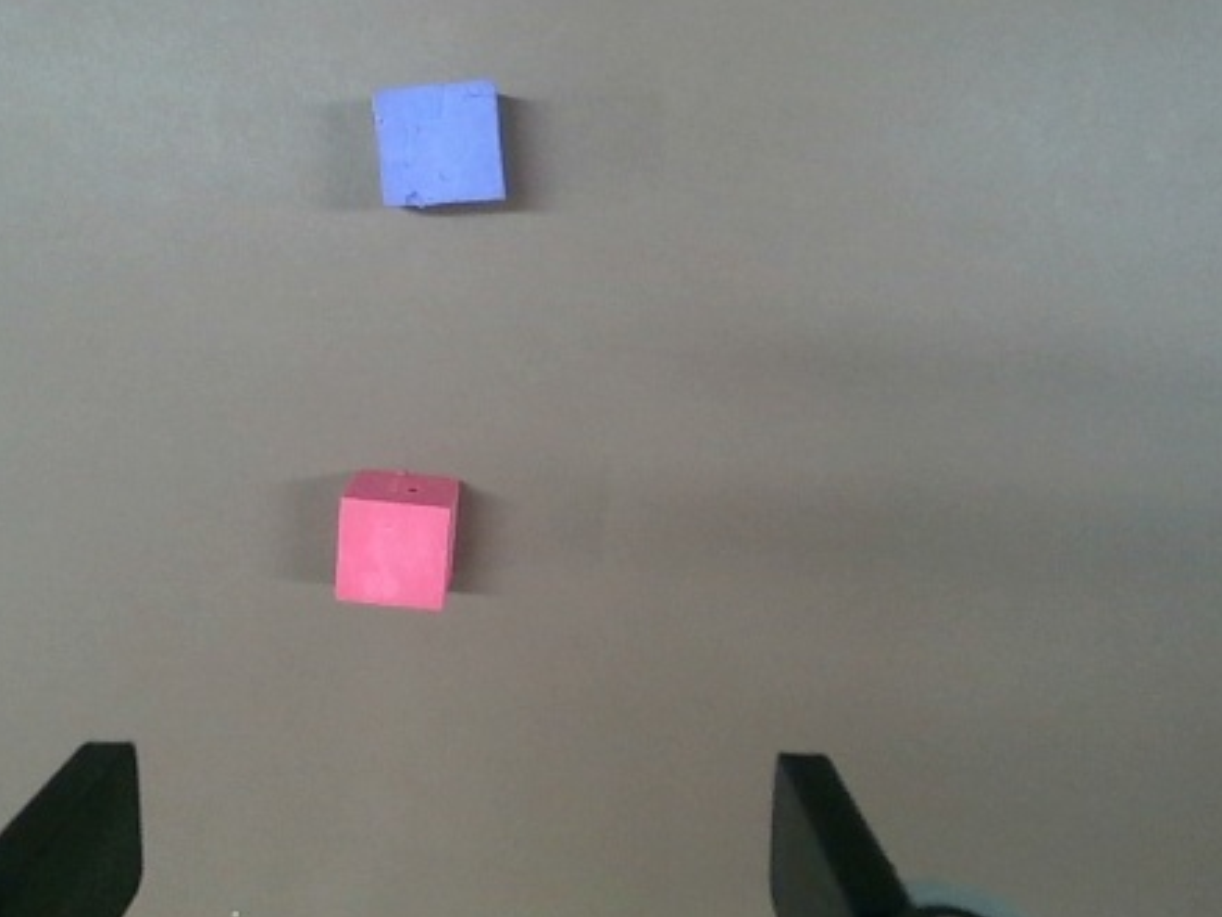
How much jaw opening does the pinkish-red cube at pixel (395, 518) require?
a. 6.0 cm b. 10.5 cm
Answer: a
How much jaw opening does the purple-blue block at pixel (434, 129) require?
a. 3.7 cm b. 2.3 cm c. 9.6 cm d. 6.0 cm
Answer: d
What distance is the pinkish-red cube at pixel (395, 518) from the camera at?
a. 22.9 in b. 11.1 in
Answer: a
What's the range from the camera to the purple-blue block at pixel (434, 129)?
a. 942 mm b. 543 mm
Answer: b
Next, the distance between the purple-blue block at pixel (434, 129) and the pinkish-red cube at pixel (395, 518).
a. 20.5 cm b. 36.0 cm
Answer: a
